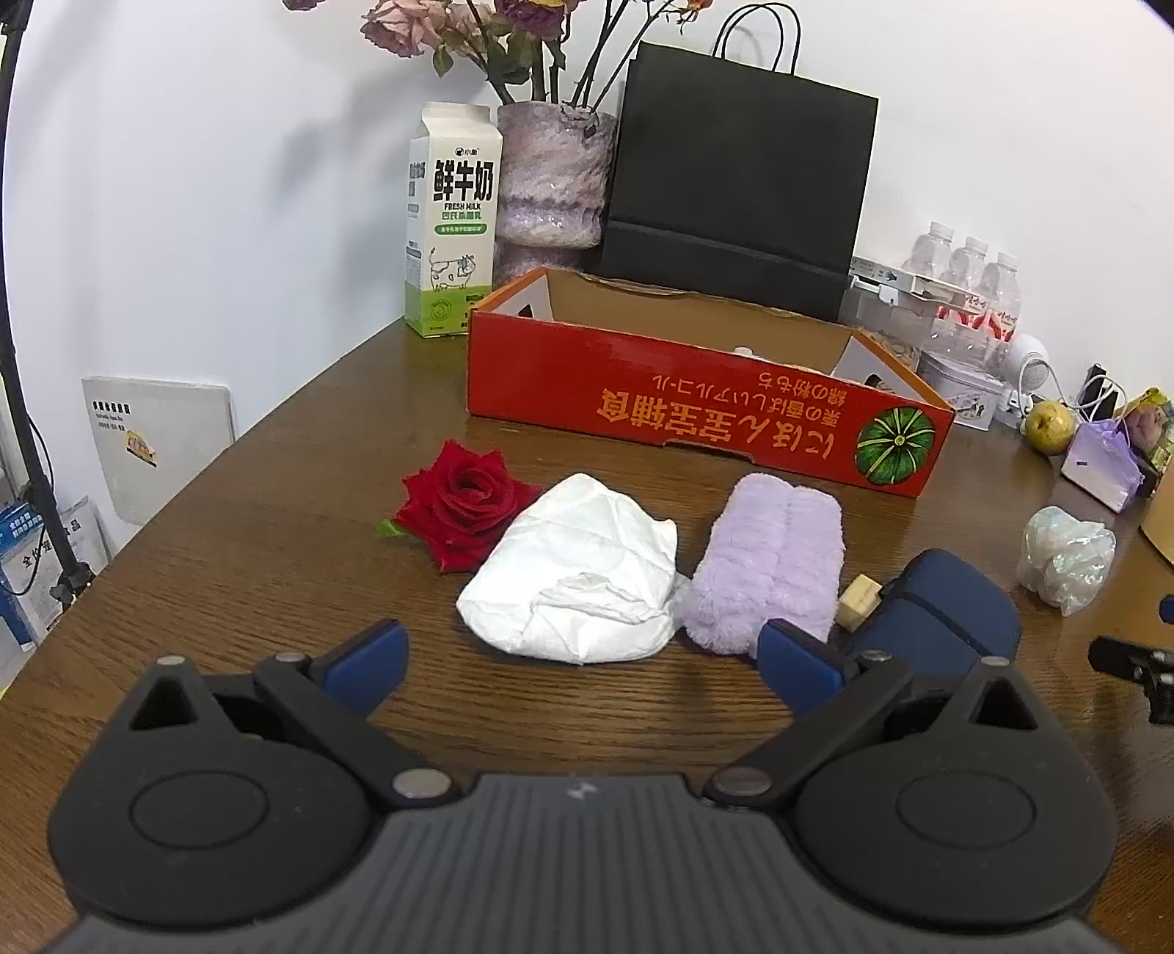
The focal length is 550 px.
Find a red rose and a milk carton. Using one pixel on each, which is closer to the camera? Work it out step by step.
Red rose: at (467, 498), depth ≈ 21.8 cm
Milk carton: at (454, 153), depth ≈ 41.6 cm
Depths: 21.8 < 41.6
Answer: red rose
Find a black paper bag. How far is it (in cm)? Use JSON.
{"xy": [739, 173], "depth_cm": 45.8}
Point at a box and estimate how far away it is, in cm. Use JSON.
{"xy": [564, 349], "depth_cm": 32.2}
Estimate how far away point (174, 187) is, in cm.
55.4
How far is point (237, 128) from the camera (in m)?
0.52
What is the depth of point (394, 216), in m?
0.60
